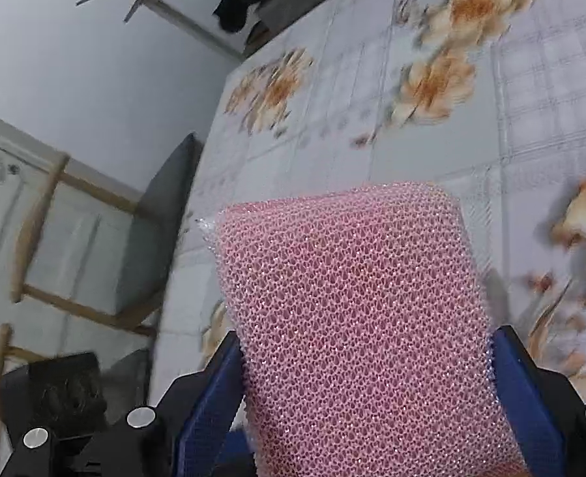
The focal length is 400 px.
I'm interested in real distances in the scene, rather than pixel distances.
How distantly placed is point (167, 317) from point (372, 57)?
14.33 inches

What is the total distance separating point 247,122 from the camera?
508mm

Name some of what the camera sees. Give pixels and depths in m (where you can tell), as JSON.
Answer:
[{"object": "pink mesh sponge", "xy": [359, 347]}, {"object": "wooden chair", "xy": [66, 262], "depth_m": 1.501}]

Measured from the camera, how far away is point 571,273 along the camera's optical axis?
144mm

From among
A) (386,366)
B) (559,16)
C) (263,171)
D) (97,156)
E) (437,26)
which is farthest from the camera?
(97,156)

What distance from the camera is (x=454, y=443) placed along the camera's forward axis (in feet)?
0.321

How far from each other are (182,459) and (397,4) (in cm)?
41.6

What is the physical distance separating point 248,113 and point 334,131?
223 millimetres

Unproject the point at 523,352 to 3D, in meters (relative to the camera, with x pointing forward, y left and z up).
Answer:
(0.090, -0.060, -0.031)

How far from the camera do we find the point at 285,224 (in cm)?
11.9

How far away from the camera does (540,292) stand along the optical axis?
0.504ft

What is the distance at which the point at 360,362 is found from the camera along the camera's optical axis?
10.6cm

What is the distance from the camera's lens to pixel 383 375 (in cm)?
10.5

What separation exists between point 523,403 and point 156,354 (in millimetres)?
448

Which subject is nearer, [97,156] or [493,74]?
[493,74]

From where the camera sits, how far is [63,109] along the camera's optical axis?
1266 mm

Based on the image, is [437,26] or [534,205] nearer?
[534,205]

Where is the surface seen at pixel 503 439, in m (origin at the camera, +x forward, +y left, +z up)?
(0.097, -0.060, -0.061)
